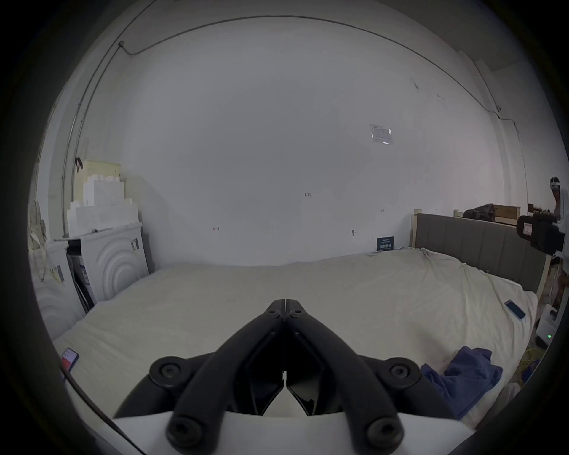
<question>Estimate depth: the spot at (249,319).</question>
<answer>Approximately 20.6 in.</answer>
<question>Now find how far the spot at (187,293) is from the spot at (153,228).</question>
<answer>Approximately 29.9 in.</answer>
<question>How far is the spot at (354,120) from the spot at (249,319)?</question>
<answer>Approximately 56.8 in.</answer>
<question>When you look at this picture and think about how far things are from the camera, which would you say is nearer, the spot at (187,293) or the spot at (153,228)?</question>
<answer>The spot at (187,293).</answer>
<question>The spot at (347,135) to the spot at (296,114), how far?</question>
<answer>Approximately 16.0 in.</answer>
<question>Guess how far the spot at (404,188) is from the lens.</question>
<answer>Approximately 45.8 in.</answer>
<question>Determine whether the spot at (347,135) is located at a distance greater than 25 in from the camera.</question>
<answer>Yes.</answer>
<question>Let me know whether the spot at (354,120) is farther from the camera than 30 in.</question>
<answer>Yes.</answer>
